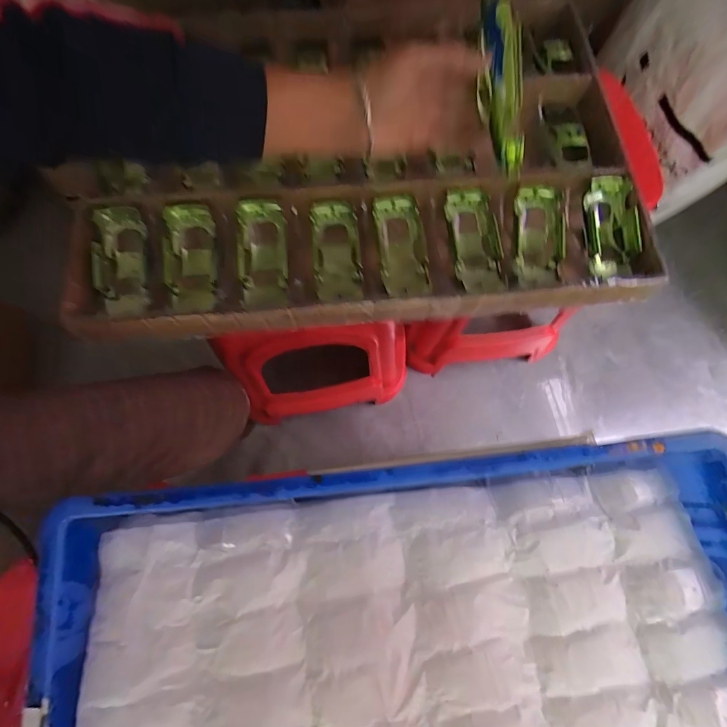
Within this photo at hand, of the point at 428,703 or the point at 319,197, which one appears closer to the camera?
the point at 428,703

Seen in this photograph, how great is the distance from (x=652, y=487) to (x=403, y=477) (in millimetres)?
225

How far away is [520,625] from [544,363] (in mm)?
705

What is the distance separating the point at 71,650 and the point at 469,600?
29.9 centimetres

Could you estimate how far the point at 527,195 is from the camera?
483mm

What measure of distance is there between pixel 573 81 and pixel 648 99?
0.274m

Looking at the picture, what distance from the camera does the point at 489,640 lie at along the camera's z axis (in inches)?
11.87

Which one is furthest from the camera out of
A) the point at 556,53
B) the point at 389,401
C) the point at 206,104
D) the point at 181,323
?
the point at 389,401

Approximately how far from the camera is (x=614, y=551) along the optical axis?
329 millimetres

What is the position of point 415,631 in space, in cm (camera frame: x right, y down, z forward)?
(4.0, 20.6, 30.3)

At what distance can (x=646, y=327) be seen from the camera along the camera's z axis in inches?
37.41

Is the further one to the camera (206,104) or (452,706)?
(206,104)

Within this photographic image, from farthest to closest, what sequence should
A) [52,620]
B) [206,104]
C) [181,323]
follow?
[181,323] → [206,104] → [52,620]

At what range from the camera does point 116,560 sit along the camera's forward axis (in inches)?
12.42

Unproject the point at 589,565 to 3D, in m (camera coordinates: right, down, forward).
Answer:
(0.186, 0.166, 0.324)

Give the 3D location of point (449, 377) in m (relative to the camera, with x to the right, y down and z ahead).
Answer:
(0.204, 0.034, 0.934)

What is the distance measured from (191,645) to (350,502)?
0.158 m

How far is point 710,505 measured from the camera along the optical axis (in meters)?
0.339

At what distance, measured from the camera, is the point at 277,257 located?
46.2 cm

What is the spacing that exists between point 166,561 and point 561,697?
1.054 feet

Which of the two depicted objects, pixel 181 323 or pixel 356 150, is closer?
pixel 356 150

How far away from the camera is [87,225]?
0.437 metres

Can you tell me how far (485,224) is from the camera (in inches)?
18.55
